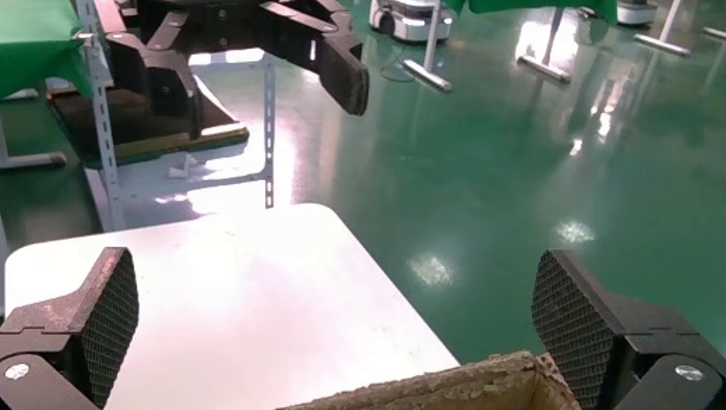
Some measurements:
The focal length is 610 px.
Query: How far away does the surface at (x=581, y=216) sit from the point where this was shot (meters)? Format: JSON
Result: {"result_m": 2.46}
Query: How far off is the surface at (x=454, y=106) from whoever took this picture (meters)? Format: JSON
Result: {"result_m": 3.32}
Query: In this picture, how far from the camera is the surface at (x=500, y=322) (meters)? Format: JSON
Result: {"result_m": 1.87}
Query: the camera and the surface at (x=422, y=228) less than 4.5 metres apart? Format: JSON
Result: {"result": true}
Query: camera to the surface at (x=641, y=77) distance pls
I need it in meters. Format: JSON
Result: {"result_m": 3.97}
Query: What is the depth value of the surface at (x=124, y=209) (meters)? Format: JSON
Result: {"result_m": 1.85}
